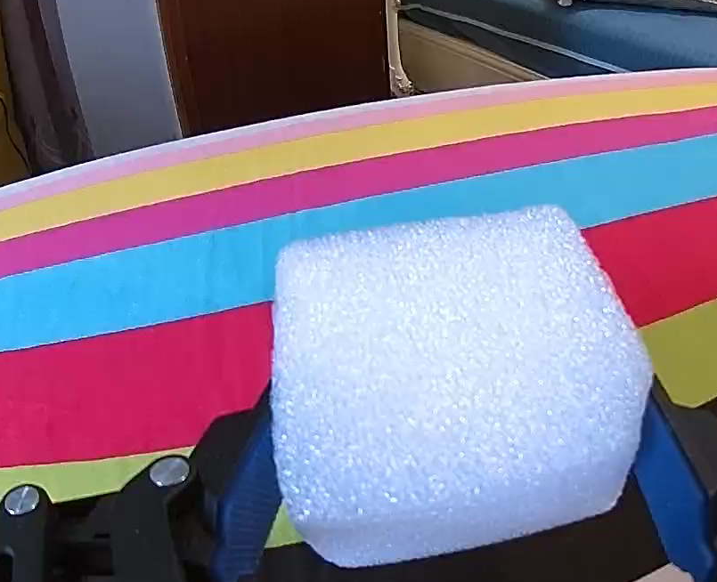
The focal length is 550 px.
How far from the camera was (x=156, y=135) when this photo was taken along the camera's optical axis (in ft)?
4.517

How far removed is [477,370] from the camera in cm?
8.9

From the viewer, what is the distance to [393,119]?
0.360 metres

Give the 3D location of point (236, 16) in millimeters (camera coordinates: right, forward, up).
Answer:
(-150, 556, 300)

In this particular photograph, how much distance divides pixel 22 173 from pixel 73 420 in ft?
4.053

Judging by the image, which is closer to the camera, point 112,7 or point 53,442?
point 53,442

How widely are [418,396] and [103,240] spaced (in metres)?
0.263

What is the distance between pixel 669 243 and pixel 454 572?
0.183 m

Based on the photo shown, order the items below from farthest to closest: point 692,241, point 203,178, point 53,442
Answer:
point 203,178
point 692,241
point 53,442

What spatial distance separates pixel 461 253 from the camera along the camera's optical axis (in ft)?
0.352

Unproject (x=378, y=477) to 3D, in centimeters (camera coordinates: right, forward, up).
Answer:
(0.2, 8.1, -2.8)

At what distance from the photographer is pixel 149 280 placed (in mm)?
259

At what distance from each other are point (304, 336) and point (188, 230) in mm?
214

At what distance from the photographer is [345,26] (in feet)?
2.006

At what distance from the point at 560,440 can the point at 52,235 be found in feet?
1.057

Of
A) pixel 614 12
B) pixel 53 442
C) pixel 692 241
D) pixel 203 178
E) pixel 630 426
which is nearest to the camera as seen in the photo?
pixel 630 426

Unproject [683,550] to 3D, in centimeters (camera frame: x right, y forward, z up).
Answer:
(4.6, 6.6, -4.1)

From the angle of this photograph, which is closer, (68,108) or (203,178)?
(203,178)

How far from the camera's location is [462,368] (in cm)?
9.0

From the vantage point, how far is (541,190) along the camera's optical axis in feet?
0.905

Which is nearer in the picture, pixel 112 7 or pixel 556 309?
pixel 556 309

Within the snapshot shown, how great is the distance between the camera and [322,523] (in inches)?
3.21

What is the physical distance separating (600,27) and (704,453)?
1194 mm
